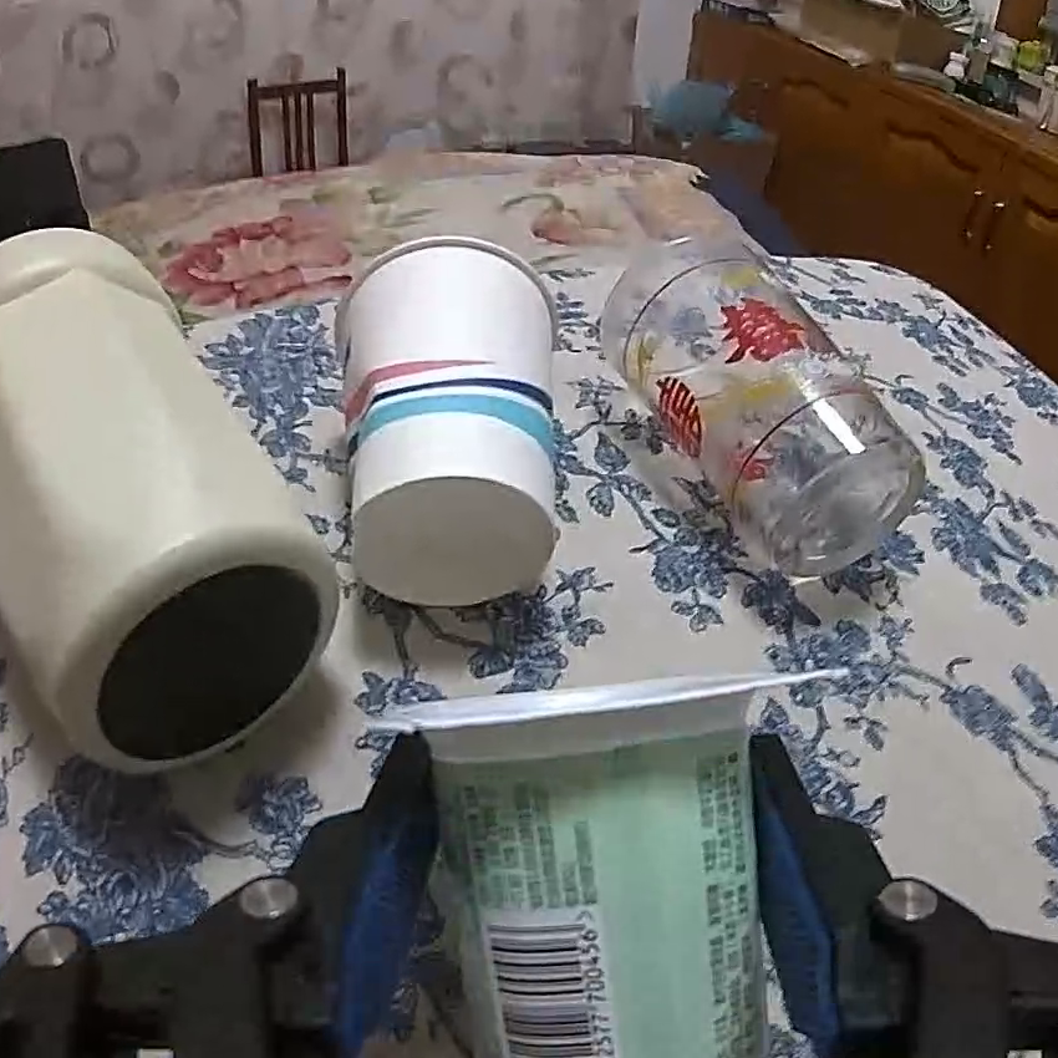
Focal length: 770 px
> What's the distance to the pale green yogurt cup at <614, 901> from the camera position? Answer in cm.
Around 8.7 centimetres
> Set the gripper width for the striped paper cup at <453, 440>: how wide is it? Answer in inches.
Around 2.0 inches
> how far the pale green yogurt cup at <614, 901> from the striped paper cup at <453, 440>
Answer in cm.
Around 10.8 centimetres
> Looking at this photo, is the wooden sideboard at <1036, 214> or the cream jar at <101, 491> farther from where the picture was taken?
The wooden sideboard
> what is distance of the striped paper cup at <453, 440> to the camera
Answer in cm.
Around 16.5 centimetres
